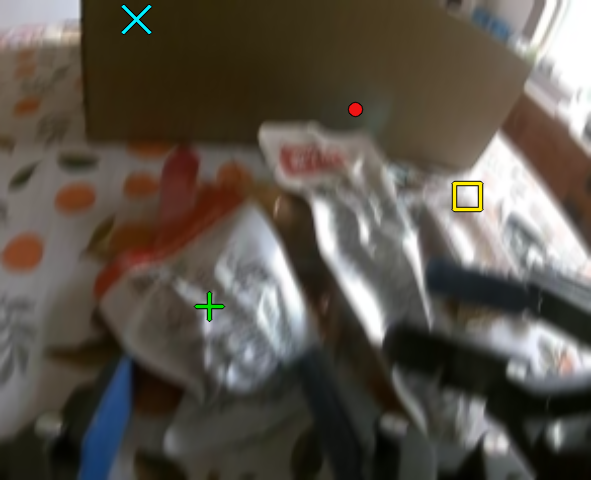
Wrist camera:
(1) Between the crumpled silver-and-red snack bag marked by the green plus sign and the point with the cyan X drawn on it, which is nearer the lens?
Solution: The crumpled silver-and-red snack bag marked by the green plus sign
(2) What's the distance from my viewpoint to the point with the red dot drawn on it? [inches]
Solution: 8.4 inches
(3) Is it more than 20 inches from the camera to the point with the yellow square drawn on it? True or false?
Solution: False
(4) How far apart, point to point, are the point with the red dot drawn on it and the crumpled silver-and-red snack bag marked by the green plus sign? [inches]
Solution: 6.3 inches
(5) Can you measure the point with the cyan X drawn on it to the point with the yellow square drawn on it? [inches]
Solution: 8.6 inches
